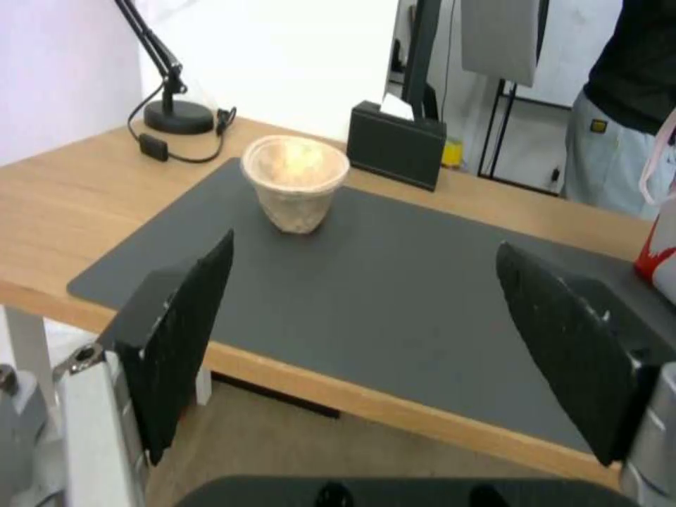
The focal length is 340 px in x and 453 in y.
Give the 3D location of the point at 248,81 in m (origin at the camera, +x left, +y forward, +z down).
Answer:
(0.242, 0.909, -0.343)

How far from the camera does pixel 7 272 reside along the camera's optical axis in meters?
0.345

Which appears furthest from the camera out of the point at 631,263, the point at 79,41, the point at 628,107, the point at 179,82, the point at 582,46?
the point at 582,46

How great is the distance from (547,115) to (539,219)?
2.529 meters

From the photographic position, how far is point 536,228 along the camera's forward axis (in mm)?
657

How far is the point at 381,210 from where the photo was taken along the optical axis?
595 millimetres

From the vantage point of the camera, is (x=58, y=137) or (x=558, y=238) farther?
(x=58, y=137)

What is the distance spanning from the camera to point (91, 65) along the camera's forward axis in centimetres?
91.1

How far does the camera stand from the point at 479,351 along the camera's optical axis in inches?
14.57

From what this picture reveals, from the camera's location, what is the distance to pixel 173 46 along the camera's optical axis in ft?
3.009

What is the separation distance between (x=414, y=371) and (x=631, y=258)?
55.4cm

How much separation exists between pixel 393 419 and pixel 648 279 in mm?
530

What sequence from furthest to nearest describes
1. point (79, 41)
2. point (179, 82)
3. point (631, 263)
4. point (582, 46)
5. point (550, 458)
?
1. point (582, 46)
2. point (79, 41)
3. point (179, 82)
4. point (631, 263)
5. point (550, 458)

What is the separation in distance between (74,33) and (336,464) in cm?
119.4

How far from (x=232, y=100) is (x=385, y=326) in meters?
0.752

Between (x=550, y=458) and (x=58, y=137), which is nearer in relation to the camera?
(x=550, y=458)

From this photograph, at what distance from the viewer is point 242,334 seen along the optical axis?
0.333 metres

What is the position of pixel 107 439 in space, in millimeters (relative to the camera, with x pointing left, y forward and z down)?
(43, 62, 26)

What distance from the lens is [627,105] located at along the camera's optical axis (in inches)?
43.46

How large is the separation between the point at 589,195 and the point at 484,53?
3.196 feet

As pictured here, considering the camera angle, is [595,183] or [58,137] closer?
[58,137]

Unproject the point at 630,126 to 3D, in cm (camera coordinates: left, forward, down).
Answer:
(-95.2, 110.4, -30.7)

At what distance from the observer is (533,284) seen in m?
0.104
